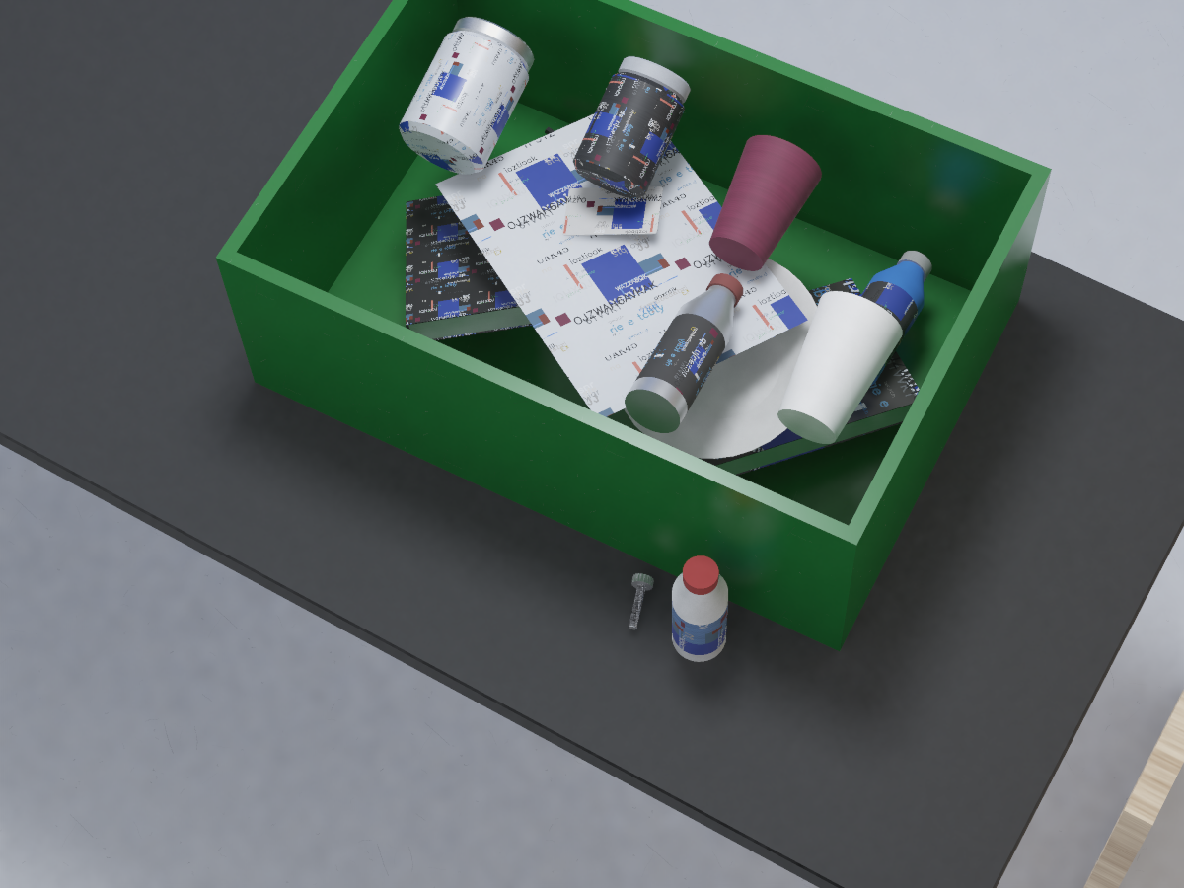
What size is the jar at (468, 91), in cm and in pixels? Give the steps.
Actual size ~ 13.6 cm
Opposite edges: (432, 163), (502, 27)
Size in pixels = sqrt((502 - 432)**2 + (163 - 27)**2) = 153 px
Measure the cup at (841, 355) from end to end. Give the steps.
Actual size ~ 12.7 cm
Opposite edges: (801, 436), (869, 301)
Size in pixels = sqrt((869 - 801)**2 + (436 - 301)**2) = 151 px
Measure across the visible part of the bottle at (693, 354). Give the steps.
Actual size ~ 4.9 cm
Opposite edges: (662, 336), (712, 366)
Size in pixels = sqrt((712 - 662)**2 + (366 - 336)**2) = 58 px
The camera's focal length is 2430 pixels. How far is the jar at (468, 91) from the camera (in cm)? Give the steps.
Distance from the camera = focal length * actual size / size in pixels = 2430 * 13.6 / 153 = 216.0 cm
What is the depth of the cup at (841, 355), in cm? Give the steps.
Distance from the camera = focal length * actual size / size in pixels = 2430 * 12.7 / 151 = 204.4 cm
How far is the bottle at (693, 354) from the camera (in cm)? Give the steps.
Distance from the camera = focal length * actual size / size in pixels = 2430 * 4.9 / 58 = 205.3 cm
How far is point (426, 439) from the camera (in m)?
2.18
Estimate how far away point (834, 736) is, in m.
2.09
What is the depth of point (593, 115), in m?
2.24
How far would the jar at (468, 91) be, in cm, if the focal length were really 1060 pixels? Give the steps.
Distance from the camera = focal length * actual size / size in pixels = 1060 * 13.6 / 153 = 94.2 cm
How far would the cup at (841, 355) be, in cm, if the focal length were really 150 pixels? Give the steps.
Distance from the camera = focal length * actual size / size in pixels = 150 * 12.7 / 151 = 12.6 cm
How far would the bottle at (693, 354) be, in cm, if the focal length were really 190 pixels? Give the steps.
Distance from the camera = focal length * actual size / size in pixels = 190 * 4.9 / 58 = 16.1 cm
